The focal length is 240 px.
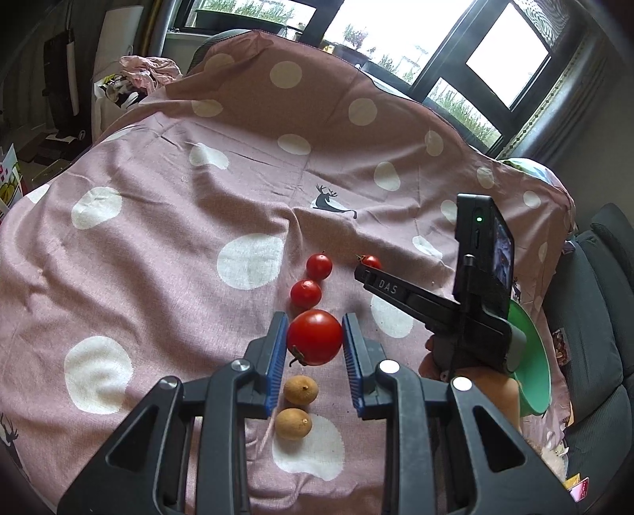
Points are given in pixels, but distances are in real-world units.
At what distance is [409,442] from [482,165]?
0.725 metres

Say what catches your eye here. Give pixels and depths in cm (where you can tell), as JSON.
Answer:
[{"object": "large red tomato", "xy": [314, 336], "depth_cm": 11.1}, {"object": "pink dotted cloth", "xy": [159, 245], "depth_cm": 19.8}, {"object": "green bowl", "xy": [532, 356]}]

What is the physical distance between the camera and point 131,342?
0.141 m

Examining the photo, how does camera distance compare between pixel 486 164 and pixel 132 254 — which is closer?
pixel 132 254

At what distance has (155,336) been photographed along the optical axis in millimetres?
152

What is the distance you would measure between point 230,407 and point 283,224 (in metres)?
0.204

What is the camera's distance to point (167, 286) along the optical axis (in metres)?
0.168

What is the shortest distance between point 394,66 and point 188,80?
1022 mm

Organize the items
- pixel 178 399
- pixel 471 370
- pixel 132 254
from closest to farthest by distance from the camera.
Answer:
pixel 178 399, pixel 471 370, pixel 132 254

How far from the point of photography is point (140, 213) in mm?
204

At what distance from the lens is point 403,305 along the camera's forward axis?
145 millimetres

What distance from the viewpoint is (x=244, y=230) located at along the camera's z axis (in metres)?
0.242

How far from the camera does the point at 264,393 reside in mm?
71

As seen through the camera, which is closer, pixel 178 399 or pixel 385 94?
pixel 178 399

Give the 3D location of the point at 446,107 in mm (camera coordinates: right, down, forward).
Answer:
(706, -834, 1010)

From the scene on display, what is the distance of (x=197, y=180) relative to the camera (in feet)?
0.855

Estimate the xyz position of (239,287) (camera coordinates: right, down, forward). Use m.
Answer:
(-0.066, 0.024, 0.196)

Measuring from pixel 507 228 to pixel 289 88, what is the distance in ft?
1.537
